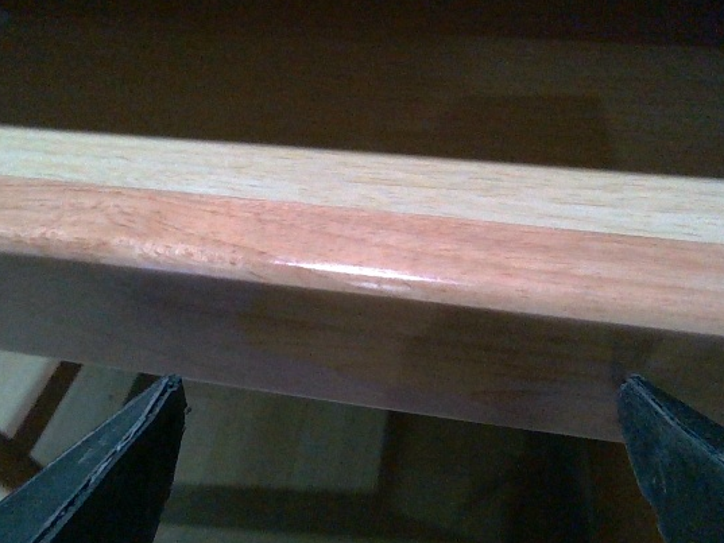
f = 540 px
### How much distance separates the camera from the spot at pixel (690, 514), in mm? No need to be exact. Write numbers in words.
Eighty-three millimetres.

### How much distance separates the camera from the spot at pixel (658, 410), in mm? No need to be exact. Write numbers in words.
Eighty-nine millimetres.

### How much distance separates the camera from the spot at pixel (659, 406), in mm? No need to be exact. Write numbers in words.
Eighty-nine millimetres.

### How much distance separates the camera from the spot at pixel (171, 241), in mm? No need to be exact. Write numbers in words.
One hundred two millimetres.

